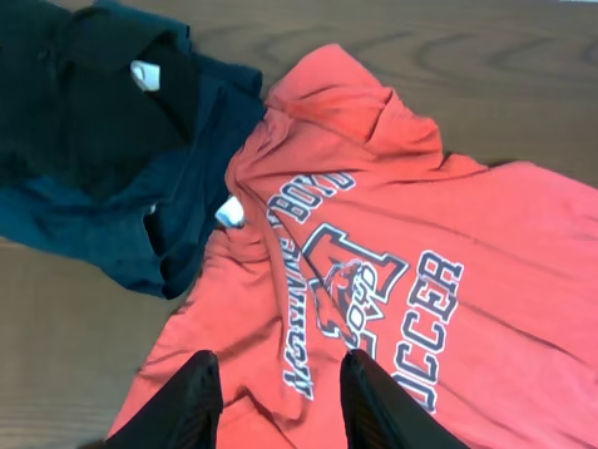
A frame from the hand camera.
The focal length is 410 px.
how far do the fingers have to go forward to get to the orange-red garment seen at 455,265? For the fingertips to be even with the orange-red garment seen at 455,265, the arm must advance 12.5 in.
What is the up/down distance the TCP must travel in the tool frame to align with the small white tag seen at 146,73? From the hand camera's perspective, the small white tag seen at 146,73 is offset from the gripper centerline by 1.3 in up.
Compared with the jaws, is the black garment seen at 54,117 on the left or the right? To line up with the black garment seen at 54,117, the gripper must shift left.
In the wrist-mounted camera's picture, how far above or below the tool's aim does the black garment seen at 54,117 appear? For the arm to point straight at the black garment seen at 54,117, its up/down shift in the gripper's own frame is 0.3 in up.
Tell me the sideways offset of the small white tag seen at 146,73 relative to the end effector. Taken left-right from the claw, the small white tag seen at 146,73 is located 4.9 in to the left.
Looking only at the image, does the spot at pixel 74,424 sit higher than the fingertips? No.
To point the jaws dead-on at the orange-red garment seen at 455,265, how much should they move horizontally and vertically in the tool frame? To line the gripper up with the orange-red garment seen at 455,265 in its own frame, it should move 7.7 in to the right and 6.6 in down.
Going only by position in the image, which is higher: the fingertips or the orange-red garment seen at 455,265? In the image, the orange-red garment seen at 455,265 appears higher than the fingertips.
